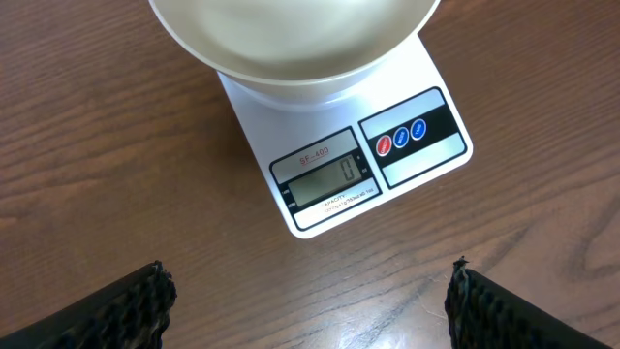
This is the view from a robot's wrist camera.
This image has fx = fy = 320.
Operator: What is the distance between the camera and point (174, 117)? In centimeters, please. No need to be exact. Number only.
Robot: 26
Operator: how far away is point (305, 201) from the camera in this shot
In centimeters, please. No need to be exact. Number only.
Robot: 23
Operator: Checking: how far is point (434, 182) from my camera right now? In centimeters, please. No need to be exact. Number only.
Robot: 25
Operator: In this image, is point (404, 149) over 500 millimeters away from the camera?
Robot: no
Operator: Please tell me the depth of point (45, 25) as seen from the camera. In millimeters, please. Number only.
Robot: 273
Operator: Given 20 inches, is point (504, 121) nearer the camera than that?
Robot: yes
